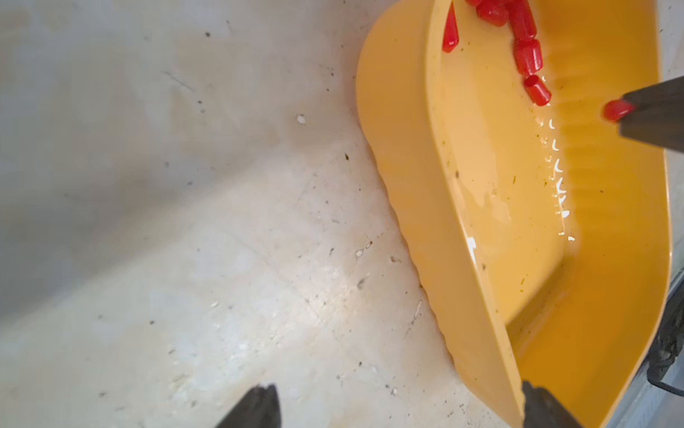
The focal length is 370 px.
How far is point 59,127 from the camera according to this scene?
11.8 cm

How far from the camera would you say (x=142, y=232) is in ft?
0.438

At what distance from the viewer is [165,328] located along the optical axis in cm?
14.3

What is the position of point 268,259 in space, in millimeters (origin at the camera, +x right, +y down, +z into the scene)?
(-28, 17, 156)

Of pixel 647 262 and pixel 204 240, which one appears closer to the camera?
pixel 204 240

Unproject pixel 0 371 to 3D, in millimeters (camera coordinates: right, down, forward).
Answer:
(-98, 42, 124)

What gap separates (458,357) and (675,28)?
383 millimetres

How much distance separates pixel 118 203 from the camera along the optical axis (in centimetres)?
12.8

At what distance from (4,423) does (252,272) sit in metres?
0.078

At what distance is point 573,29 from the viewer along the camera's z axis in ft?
0.621

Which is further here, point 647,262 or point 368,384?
point 647,262

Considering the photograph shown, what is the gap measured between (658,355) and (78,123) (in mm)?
523

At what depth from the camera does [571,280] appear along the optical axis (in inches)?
10.28

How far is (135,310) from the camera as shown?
0.137m

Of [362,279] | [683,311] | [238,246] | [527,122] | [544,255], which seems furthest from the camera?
[683,311]

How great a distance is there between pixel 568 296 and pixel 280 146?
230 mm

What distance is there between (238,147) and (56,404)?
9.4 cm

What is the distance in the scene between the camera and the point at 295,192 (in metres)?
0.156

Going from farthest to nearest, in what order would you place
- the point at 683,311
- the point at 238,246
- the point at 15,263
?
the point at 683,311 → the point at 238,246 → the point at 15,263

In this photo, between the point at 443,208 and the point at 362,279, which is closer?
the point at 443,208

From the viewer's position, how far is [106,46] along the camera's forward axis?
0.119m

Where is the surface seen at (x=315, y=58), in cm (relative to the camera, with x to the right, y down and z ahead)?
(-1.0, -6.0, 15.0)

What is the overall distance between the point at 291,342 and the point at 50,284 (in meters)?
0.085
